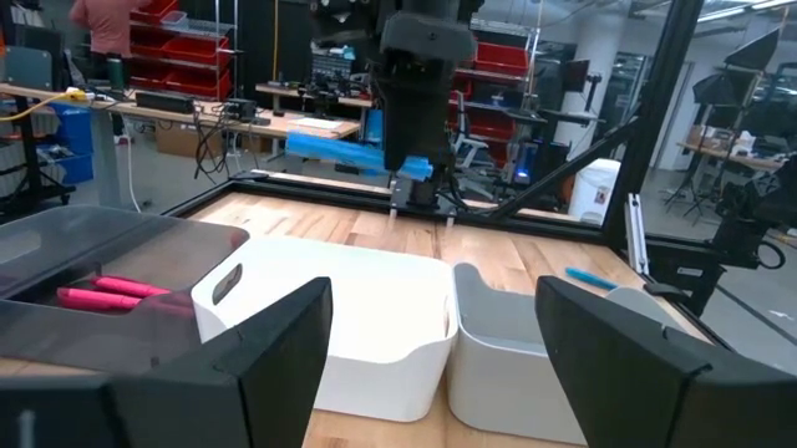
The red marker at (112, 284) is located 16.3 in from the end effector's fingertips.
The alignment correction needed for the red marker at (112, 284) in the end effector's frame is 11.7 in to the left and 5.2 in down.
